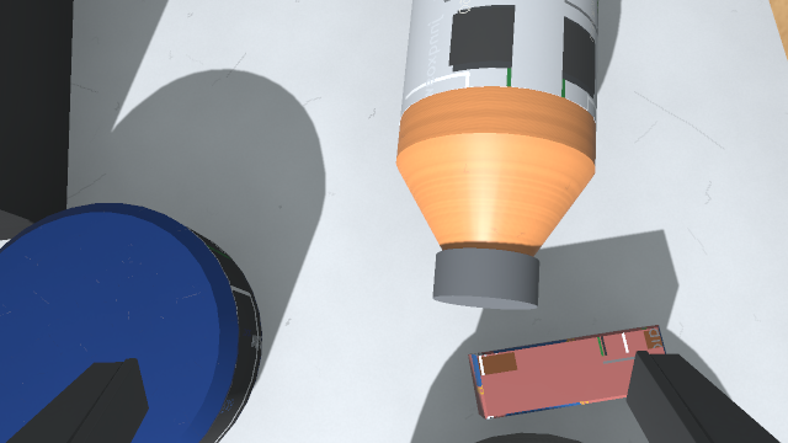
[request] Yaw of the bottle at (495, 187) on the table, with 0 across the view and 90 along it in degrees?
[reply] 84
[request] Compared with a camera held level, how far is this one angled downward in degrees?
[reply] 76
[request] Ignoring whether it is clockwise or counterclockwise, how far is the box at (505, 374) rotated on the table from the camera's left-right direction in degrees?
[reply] 9
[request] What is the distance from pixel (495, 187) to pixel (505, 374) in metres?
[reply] 0.059
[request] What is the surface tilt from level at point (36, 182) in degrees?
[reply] 90
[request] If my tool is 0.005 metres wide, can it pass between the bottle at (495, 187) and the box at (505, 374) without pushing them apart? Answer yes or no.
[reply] Yes.
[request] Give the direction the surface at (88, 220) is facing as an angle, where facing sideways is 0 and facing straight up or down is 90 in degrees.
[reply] 90
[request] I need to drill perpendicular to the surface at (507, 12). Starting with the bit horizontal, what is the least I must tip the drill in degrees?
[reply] 85
